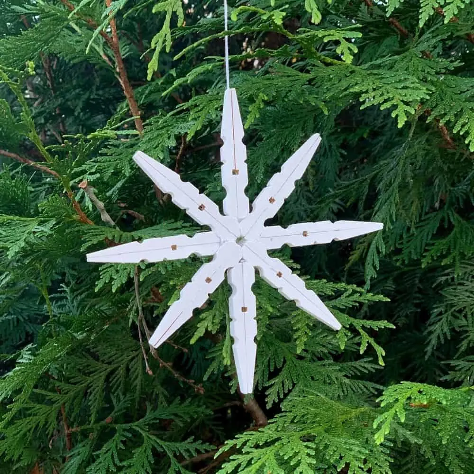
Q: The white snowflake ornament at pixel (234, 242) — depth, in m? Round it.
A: about 0.41 metres
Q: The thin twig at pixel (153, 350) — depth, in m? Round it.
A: about 0.50 metres
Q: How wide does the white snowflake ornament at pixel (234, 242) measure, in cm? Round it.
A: about 15 centimetres
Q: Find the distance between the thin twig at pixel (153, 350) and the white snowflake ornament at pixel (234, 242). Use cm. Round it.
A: about 13 centimetres
